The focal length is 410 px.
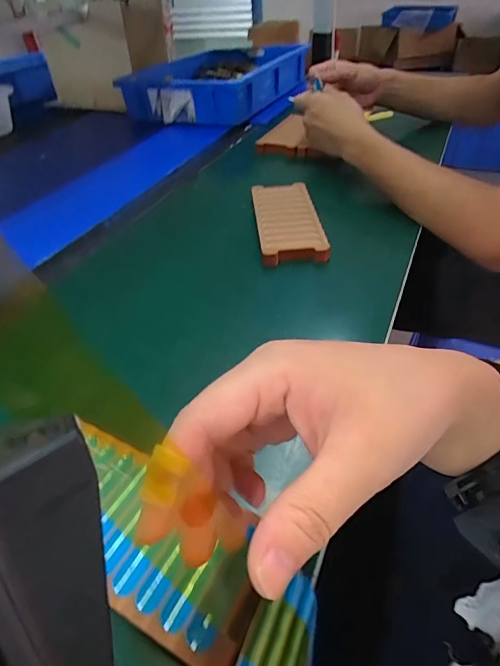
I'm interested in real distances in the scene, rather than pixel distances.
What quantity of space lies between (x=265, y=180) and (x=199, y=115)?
0.733ft

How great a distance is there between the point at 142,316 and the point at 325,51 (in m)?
0.962

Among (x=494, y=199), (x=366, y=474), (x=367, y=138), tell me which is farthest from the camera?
(x=367, y=138)

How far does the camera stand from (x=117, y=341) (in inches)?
24.16

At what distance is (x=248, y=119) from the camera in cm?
79.9

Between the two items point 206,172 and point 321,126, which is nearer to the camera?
point 321,126

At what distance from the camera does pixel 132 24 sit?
0.868 metres

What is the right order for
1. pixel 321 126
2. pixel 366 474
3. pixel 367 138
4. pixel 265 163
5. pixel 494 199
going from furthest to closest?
pixel 265 163 → pixel 321 126 → pixel 367 138 → pixel 494 199 → pixel 366 474

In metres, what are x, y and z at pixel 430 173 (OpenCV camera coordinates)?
(0.196, -0.173, 0.449)

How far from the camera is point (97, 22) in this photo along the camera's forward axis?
803 millimetres

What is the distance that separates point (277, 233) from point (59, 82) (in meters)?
0.839

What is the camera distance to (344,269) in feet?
2.004

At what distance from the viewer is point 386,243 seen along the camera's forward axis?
0.558 m

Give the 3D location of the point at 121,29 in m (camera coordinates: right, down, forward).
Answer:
(-0.247, -0.582, 0.792)

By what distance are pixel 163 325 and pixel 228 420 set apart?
1.593 feet

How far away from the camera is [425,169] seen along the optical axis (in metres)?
0.455

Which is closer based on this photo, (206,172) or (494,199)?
(494,199)

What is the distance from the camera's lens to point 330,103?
1.848ft

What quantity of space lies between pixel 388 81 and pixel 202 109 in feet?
1.081

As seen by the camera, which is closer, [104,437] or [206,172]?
[104,437]

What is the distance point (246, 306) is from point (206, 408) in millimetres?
492

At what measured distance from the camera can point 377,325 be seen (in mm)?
627

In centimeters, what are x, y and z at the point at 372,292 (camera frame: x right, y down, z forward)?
(18.0, -6.0, 60.7)
